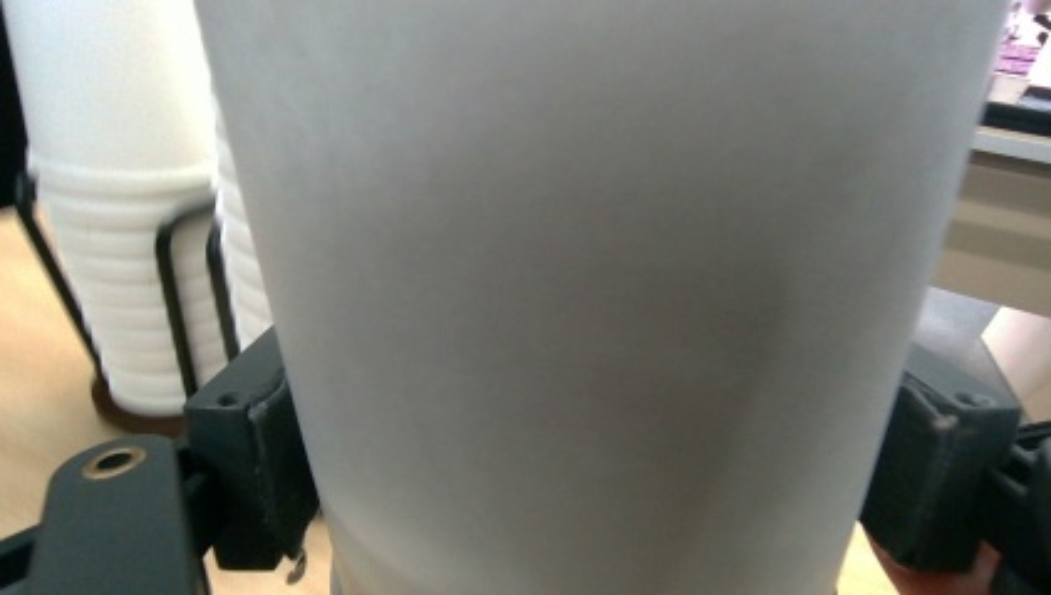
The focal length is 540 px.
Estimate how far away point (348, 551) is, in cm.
6.8
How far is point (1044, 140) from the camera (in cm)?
119.6
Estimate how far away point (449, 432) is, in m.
0.052
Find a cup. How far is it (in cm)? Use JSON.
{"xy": [596, 271], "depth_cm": 4.3}
